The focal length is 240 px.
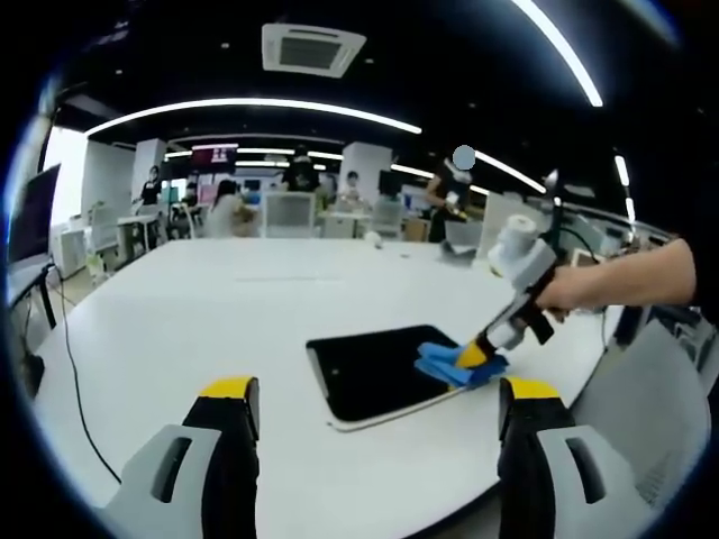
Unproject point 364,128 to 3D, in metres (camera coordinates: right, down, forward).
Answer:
(-0.212, -3.357, 4.810)

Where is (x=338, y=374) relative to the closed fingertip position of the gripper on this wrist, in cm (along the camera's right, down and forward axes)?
(-4.0, 7.2, 14.6)

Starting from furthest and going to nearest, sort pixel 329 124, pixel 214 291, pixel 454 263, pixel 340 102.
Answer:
pixel 329 124, pixel 340 102, pixel 454 263, pixel 214 291

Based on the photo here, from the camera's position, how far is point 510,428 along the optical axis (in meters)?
0.065

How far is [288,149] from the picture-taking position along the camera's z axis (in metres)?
4.811

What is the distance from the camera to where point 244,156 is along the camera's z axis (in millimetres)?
4503

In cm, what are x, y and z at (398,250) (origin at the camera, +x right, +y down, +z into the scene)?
(11.5, -10.6, 111.1)

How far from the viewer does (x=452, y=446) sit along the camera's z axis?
0.181 meters

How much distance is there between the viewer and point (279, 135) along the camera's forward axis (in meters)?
4.477

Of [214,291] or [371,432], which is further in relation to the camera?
[214,291]

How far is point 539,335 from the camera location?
197 mm

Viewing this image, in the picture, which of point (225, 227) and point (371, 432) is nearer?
point (371, 432)

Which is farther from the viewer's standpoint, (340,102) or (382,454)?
(340,102)

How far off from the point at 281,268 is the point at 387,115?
4.450 meters

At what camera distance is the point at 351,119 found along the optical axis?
15.201 feet

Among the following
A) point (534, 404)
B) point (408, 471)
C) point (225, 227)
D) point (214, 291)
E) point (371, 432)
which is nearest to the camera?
point (534, 404)

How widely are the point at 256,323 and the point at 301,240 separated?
2.542 feet

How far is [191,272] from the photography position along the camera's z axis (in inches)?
20.69

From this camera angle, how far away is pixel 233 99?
9.125 ft

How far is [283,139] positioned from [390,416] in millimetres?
5917

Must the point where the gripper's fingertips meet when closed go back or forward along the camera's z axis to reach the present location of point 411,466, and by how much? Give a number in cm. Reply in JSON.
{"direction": "forward", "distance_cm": 3.5}

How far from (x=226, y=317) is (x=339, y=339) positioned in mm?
208

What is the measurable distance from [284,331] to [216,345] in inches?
4.46

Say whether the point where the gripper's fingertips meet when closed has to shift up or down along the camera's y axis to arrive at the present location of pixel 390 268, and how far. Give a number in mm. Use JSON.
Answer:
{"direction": "up", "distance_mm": 66}

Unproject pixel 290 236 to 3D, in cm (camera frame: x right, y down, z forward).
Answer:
(-73.1, -32.8, 199.8)

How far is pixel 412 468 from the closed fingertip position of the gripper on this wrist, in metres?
0.131

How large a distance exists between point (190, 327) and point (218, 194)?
7.433 ft
